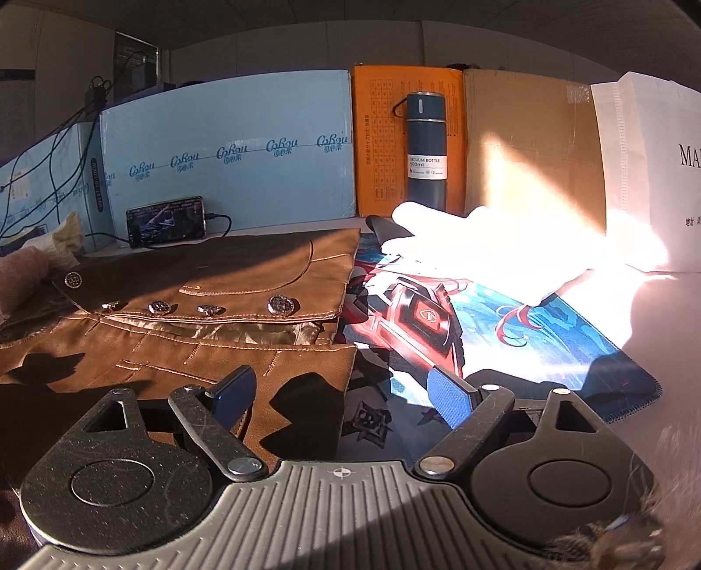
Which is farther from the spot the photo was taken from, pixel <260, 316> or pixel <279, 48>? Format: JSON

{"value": "pixel <279, 48>"}

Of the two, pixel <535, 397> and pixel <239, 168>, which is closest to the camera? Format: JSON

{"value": "pixel <535, 397>"}

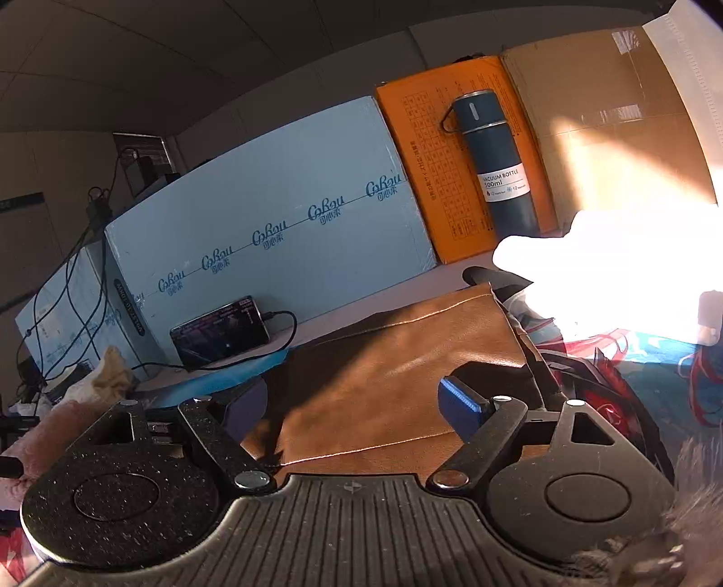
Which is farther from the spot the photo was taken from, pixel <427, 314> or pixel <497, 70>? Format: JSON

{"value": "pixel <497, 70>"}

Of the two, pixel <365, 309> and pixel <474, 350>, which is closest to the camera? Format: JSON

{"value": "pixel <474, 350>"}

